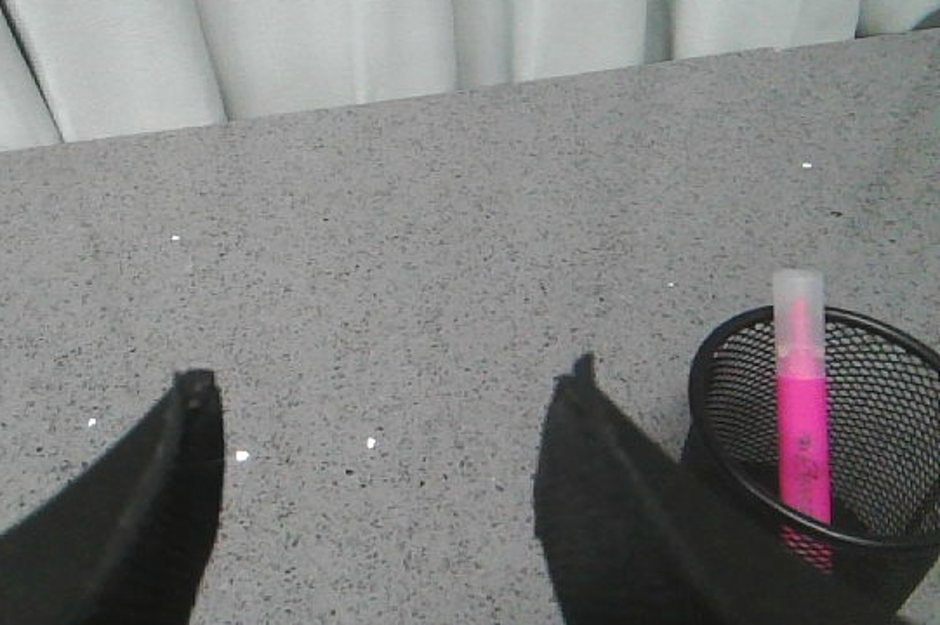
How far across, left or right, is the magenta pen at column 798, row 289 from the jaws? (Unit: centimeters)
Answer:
Right: 13.8 centimeters
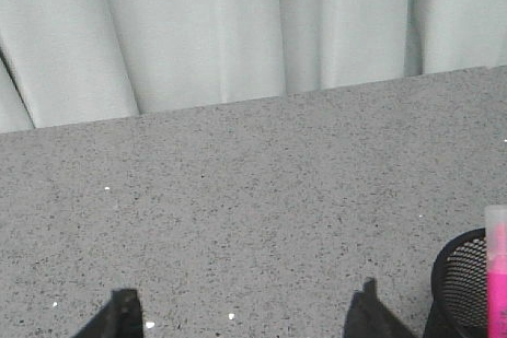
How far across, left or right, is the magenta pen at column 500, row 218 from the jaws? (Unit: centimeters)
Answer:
Right: 13.5 centimeters
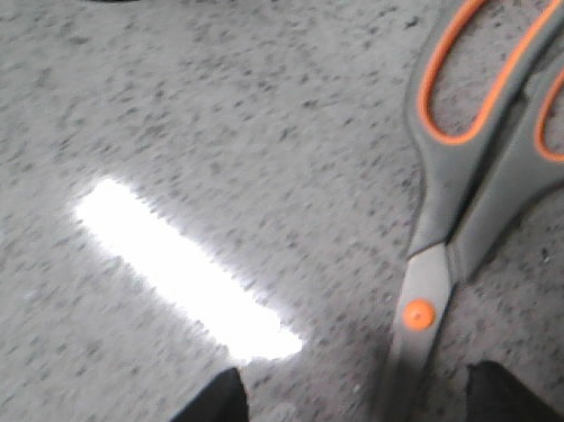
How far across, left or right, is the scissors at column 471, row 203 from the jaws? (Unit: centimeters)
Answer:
Right: 3.6 centimeters
